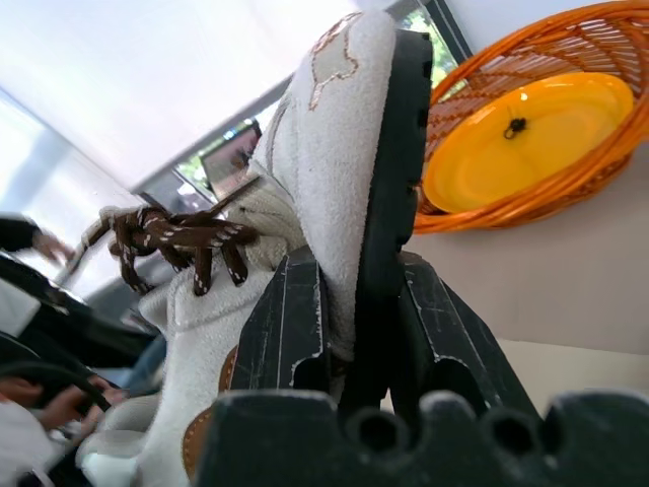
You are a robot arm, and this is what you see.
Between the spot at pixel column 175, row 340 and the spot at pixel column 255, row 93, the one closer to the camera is the spot at pixel column 175, row 340.
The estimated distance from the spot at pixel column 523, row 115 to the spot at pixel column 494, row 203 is 16.9 centimetres.
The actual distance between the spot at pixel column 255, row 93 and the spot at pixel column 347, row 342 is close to 102.2 centimetres.
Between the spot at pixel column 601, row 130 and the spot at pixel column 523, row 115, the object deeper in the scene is the spot at pixel column 523, row 115.
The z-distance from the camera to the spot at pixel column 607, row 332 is 25.5 centimetres.
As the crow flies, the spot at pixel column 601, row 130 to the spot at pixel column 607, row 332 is 17.4 centimetres.
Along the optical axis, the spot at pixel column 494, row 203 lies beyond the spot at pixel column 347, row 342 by 22.3 centimetres.
